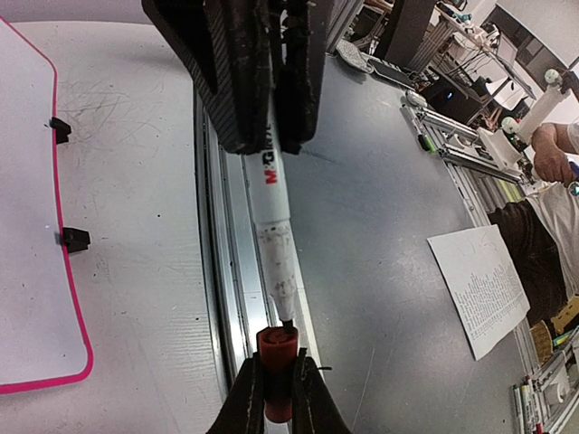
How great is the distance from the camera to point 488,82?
3.537 metres

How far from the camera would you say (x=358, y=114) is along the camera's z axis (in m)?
0.578

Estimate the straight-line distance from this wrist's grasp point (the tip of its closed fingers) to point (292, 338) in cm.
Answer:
1.7

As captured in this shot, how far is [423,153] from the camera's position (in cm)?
60.9

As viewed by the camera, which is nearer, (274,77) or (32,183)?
(274,77)

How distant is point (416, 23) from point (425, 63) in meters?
1.869

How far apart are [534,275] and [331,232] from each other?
70.5 cm

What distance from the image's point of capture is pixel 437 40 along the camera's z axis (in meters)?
2.384

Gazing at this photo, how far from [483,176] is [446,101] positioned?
5.461 ft

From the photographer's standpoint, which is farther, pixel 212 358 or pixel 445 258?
pixel 445 258

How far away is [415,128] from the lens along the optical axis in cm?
65.3

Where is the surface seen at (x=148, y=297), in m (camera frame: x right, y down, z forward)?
(-0.130, 0.084, 0.275)

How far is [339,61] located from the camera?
68.5 cm

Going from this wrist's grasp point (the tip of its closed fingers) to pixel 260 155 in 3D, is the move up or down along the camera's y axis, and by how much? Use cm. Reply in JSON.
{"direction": "up", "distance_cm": 6.5}

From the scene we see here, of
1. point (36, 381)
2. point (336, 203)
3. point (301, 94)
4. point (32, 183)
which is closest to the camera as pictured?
point (301, 94)

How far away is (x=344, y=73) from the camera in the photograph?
65.7 cm

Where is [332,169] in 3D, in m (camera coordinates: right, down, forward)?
(0.076, -0.063, 0.458)

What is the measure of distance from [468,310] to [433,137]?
0.426 meters

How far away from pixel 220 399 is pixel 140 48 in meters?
0.557

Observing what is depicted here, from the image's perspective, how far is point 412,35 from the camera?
3.480 ft

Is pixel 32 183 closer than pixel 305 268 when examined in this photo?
Yes

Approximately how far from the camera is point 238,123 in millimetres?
66

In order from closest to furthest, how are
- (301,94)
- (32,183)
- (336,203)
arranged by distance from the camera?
(301,94) < (32,183) < (336,203)

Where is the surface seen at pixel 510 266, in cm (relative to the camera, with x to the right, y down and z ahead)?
(50.7, 12.1, 54.5)

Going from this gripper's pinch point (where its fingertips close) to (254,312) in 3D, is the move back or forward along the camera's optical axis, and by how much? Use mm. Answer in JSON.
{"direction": "forward", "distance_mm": 206}

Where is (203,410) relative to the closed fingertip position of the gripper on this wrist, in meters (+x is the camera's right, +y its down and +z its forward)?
(-0.073, 0.132, 0.142)

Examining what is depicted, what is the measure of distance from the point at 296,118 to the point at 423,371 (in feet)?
1.280
